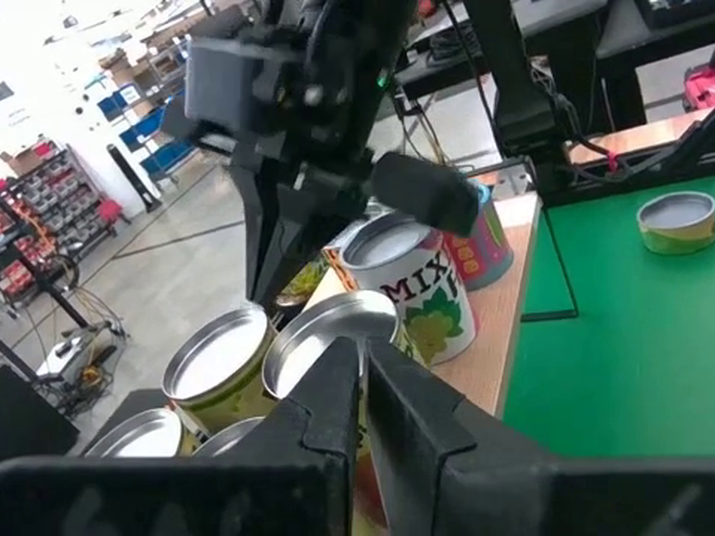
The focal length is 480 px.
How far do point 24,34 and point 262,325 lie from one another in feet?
17.564

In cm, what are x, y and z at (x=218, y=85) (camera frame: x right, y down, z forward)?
(-5.8, -7.6, 19.7)

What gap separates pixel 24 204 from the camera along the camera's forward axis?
4.267 metres

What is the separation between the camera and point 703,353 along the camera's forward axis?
1.337 ft

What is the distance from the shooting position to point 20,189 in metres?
4.248

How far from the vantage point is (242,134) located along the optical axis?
0.853ft

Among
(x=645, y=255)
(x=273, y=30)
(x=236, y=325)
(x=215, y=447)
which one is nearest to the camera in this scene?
(x=215, y=447)

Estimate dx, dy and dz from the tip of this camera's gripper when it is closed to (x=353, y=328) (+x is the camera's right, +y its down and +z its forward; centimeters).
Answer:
(-0.3, 0.8, 11.3)

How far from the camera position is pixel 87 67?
4446mm

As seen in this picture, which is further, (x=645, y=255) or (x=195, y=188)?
(x=195, y=188)

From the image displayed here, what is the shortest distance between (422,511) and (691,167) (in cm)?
64.7

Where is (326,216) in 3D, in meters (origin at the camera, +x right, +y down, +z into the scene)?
(-0.018, -0.028, 0.266)

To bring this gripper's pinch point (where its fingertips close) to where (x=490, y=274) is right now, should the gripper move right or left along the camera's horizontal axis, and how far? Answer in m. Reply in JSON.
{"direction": "right", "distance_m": 0.093}

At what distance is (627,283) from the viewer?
50.0cm

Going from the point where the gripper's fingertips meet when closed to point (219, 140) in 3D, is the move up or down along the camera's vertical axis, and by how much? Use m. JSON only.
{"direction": "up", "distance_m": 0.097}

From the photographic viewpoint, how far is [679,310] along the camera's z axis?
1.473 ft

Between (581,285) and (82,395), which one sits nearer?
(581,285)

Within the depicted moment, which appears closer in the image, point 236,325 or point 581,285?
point 236,325

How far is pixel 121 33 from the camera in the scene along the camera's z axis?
14.897 ft

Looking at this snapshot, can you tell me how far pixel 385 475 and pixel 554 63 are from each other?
0.959 m

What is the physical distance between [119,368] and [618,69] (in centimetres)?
285.0

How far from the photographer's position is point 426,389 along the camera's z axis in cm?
7.8

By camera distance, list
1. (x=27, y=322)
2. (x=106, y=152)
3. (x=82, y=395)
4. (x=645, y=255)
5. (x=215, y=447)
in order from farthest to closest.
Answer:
(x=106, y=152) > (x=27, y=322) > (x=82, y=395) > (x=645, y=255) > (x=215, y=447)

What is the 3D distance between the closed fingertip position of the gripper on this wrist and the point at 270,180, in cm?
17.3

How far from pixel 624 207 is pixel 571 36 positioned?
426 millimetres

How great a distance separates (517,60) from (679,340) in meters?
0.328

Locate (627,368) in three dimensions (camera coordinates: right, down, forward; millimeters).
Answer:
(227, 85, 426)
